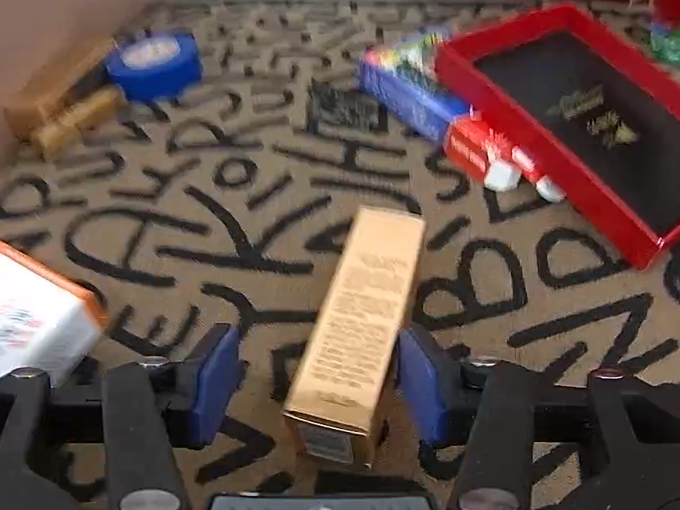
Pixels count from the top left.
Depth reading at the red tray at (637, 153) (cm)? 23.3 cm
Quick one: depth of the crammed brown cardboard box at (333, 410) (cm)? 14.4 cm
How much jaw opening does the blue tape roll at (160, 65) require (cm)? 5.2 cm
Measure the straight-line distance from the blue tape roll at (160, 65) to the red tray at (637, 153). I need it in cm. 25.4 cm
